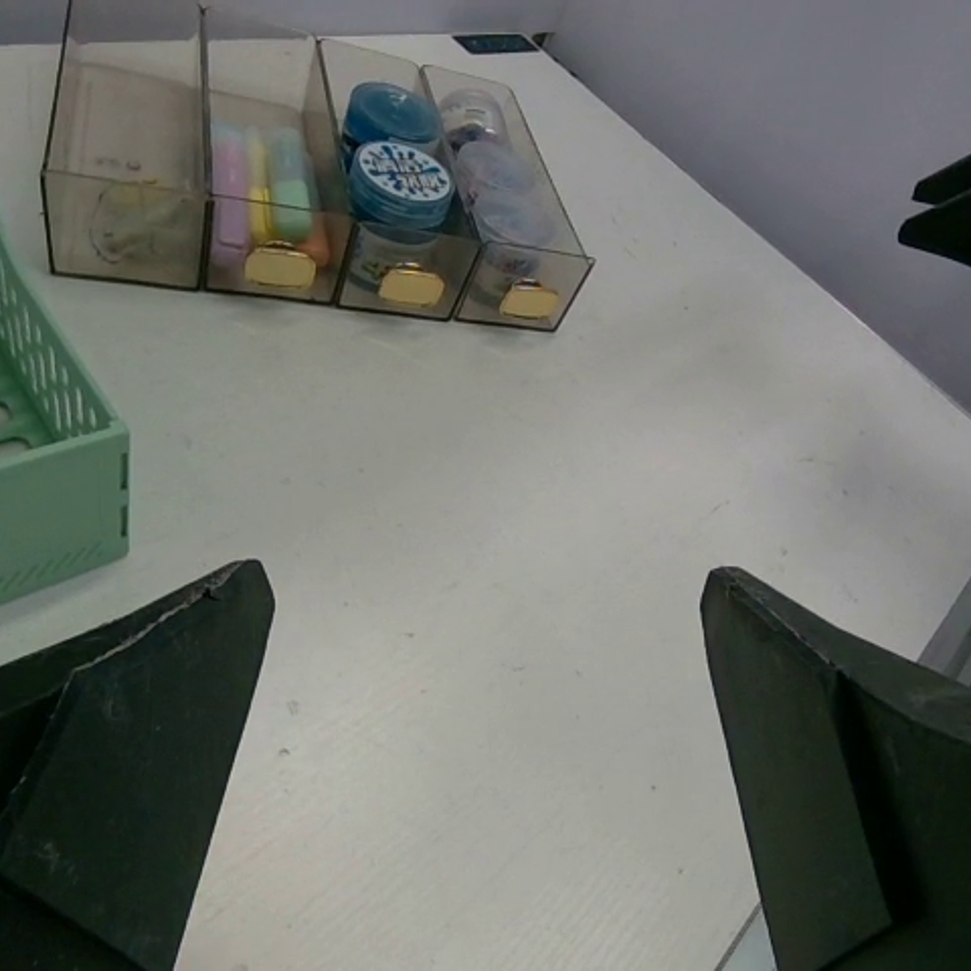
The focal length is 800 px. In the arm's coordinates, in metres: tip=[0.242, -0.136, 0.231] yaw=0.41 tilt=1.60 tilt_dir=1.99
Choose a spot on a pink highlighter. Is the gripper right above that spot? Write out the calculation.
Pink highlighter: at (231, 233)
Where the gripper would land: (299, 883)
Offset right in the image ≈ -0.104 m
Offset up in the image ≈ 0.309 m
Image right, in the arm's axes = (cos(yaw), sin(yaw)) = (cos(0.41), sin(0.41)) = (0.917, 0.399)
Image up, in the arm's axes = (-sin(yaw), cos(yaw)) = (-0.399, 0.917)
Move = offset right × image right + offset up × image up = -0.104 × (0.917, 0.399) + 0.309 × (-0.399, 0.917) = (-0.219, 0.242) m
Goal = tip + move = (0.242, -0.136) + (-0.219, 0.242) = (0.023, 0.106) m
Length of the move = √((-0.219)² + 0.242²) = 0.326 m
Lined up (within 0.02 m)? 0.326 ≥ 0.02, so no
